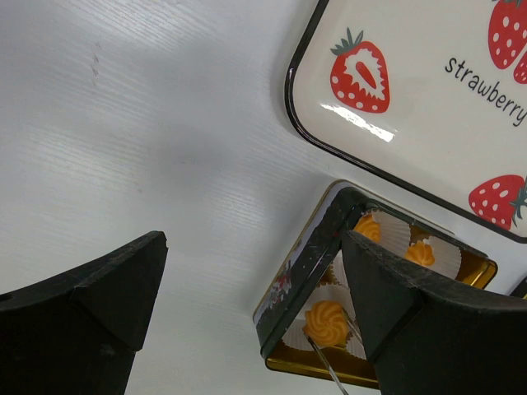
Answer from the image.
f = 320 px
width (the orange cookie located at (326, 327)) (cm) ... 3.9
the white strawberry-printed tray located at (408, 88) camera range (cm) ... 25.7
the orange cookie located at (326, 327) depth (from camera) (cm) ... 29.9
